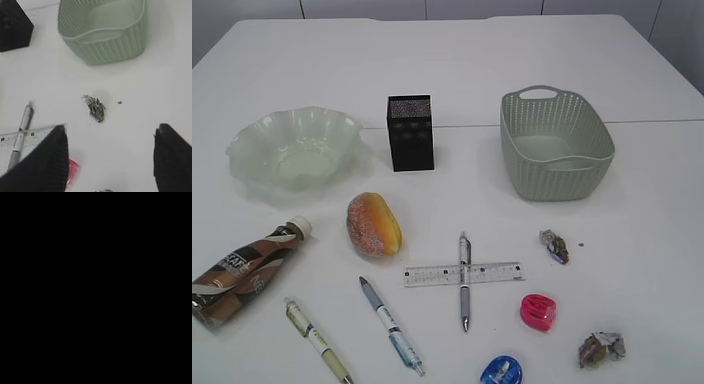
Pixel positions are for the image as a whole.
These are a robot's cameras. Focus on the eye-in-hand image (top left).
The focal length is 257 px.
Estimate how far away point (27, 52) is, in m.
0.561
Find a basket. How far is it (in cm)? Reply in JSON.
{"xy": [111, 46], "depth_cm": 42.4}
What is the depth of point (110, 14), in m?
0.555
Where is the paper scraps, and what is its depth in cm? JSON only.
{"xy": [94, 108], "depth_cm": 41.3}
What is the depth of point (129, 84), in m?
0.441
